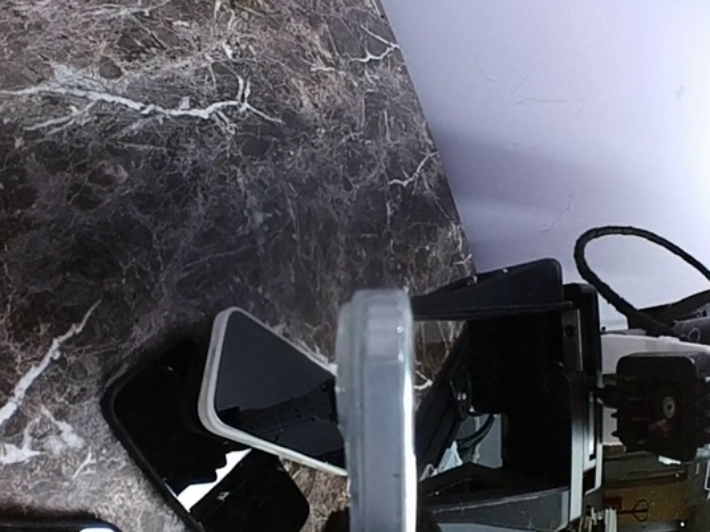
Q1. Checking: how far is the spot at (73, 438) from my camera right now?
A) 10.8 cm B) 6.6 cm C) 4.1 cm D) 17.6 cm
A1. D) 17.6 cm

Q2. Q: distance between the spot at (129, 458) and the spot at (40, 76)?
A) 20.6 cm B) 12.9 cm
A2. A) 20.6 cm

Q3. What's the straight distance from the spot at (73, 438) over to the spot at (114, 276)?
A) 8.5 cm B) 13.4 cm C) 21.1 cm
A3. A) 8.5 cm

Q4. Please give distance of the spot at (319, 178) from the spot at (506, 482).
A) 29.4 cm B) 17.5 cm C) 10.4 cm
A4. A) 29.4 cm

